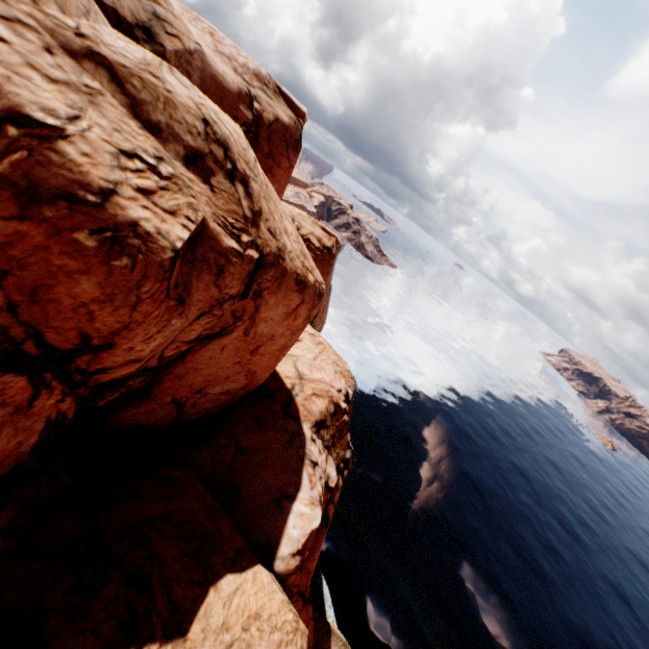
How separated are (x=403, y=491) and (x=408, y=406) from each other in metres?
19.5

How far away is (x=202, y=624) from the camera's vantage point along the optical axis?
951 centimetres

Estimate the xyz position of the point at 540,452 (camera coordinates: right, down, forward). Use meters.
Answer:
(51.25, 30.45, 79.10)

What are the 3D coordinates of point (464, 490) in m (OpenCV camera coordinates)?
(21.03, 24.93, 50.09)

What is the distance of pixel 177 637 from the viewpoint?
28.6 ft

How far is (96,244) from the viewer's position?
21.3ft

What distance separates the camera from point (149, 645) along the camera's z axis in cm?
800

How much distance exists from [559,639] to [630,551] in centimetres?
4434

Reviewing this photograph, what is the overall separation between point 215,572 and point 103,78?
46.9ft

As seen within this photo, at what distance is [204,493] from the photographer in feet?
42.2

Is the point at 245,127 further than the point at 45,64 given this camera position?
Yes

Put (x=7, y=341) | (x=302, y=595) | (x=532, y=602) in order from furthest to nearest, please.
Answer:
(x=532, y=602)
(x=302, y=595)
(x=7, y=341)

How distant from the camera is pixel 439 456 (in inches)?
2094

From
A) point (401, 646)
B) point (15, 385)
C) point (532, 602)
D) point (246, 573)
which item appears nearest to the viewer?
point (15, 385)

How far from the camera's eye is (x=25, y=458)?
824 centimetres

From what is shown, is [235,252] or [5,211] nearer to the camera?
[5,211]

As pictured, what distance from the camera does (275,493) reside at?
53.4ft

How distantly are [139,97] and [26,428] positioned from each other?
8.48m

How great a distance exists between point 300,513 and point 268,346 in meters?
8.10

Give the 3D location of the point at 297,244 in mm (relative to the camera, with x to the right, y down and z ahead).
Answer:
(-1298, -3876, 16148)

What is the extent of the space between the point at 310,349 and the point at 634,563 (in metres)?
83.7

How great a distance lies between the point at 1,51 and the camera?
5.95m

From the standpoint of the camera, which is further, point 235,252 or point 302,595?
point 302,595
